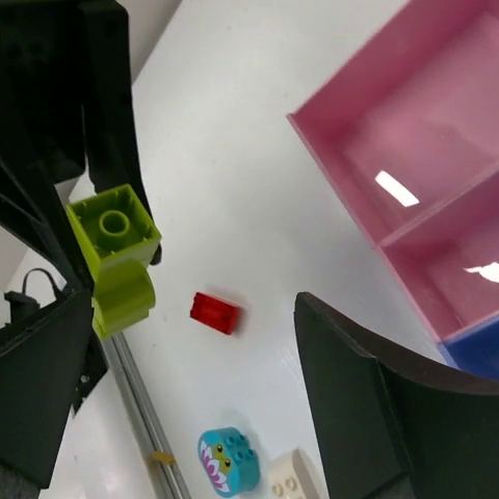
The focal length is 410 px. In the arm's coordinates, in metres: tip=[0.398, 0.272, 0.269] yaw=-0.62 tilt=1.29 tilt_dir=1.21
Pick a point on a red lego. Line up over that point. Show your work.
Red lego: pixel (211, 311)
Where the gripper would land: (414, 342)
Gap right in the image ~ -0.202 m
Gap up in the image ~ 0.046 m
Image right, in the arm's axes = (cos(yaw), sin(yaw)) = (cos(-0.62), sin(-0.62)) = (0.814, -0.581)
Image up, in the arm's axes = (-sin(yaw), cos(yaw)) = (0.581, 0.814)
Move = gap right * image right + gap up * image up = -0.202 * (0.814, -0.581) + 0.046 * (0.581, 0.814) = (-0.138, 0.155) m
Goal = tip + move = (0.398, 0.272) + (-0.138, 0.155) = (0.260, 0.427) m
Length of the move = sqrt((-0.138)**2 + 0.155**2) = 0.208 m
Lined up before moving (within 0.02 m)? 0.208 >= 0.02, so no
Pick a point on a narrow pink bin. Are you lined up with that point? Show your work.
Narrow pink bin: pixel (417, 132)
Where the gripper would land: (414, 342)
Gap right in the image ~ 0.031 m
Gap up in the image ~ 0.175 m
Image right, in the arm's axes = (cos(yaw), sin(yaw)) = (cos(-0.62), sin(-0.62)) = (0.814, -0.581)
Image up, in the arm's axes = (-sin(yaw), cos(yaw)) = (0.581, 0.814)
Move = gap right * image right + gap up * image up = 0.031 * (0.814, -0.581) + 0.175 * (0.581, 0.814) = (0.127, 0.124) m
Goal = tip + move = (0.398, 0.272) + (0.127, 0.124) = (0.525, 0.396) m
Length of the move = sqrt(0.127**2 + 0.124**2) = 0.177 m
Lined up (within 0.02 m)? 0.177 >= 0.02, so no
